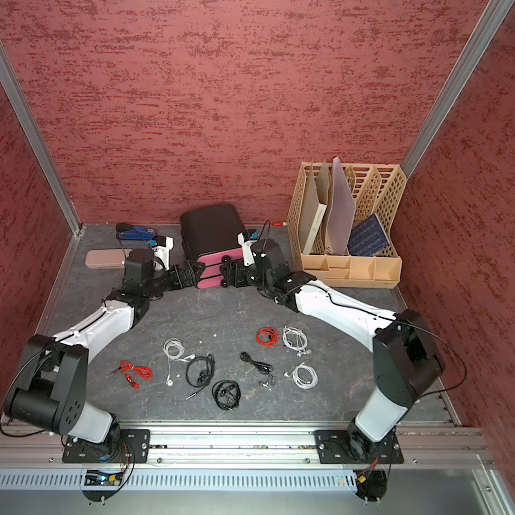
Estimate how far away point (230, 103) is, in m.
0.887
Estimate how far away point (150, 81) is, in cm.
84.5
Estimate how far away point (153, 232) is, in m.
1.179
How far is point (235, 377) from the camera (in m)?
0.864
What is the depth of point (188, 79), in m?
0.838
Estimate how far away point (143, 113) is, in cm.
91.3
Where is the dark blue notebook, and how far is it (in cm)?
(368, 237), 103.9 cm
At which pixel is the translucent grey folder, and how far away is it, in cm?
(339, 219), 104.5 cm
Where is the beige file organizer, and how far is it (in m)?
(340, 219), 1.040 m
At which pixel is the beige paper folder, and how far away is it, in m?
(318, 180), 1.053 m
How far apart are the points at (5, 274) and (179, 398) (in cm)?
58.2
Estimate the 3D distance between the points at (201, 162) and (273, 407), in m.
0.775
